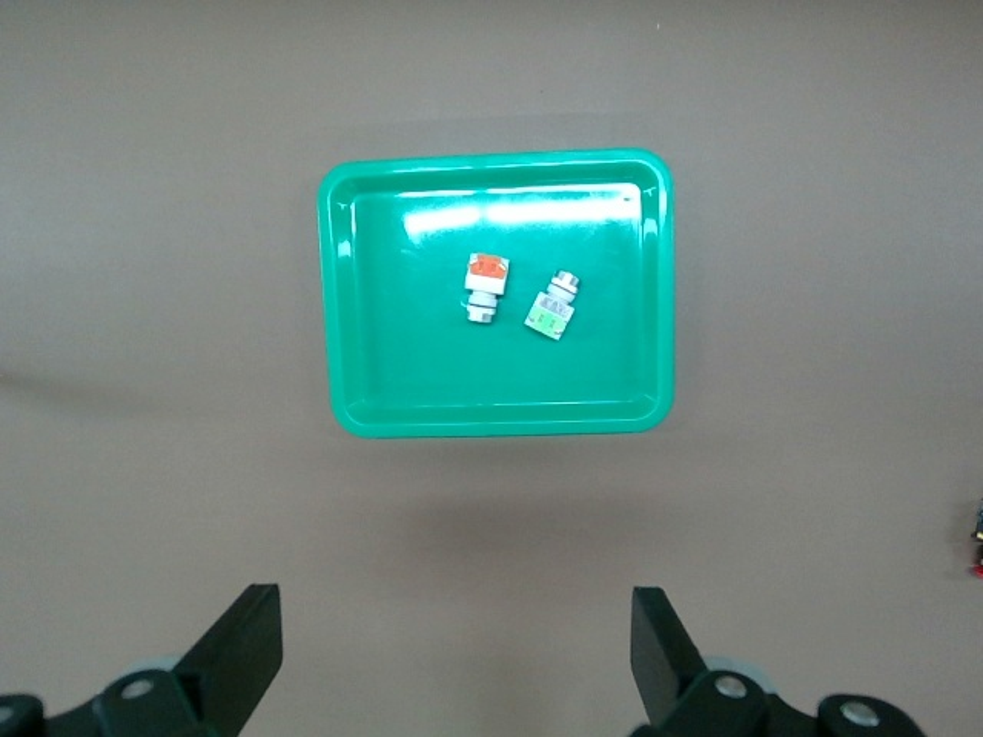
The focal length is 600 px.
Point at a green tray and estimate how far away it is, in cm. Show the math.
Position in the image: (418, 372)
Edge pixels: (324, 299), (671, 289)
Apparent size = √((671 - 324)² + (299 - 289)²) = 347 px
True size ≈ 32.6 cm
Depth = focal length × true size / apparent size = 600 × 32.6 / 347 = 56.4 cm
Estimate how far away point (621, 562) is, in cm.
61.3
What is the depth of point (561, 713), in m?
0.638
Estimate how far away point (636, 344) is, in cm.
58.4
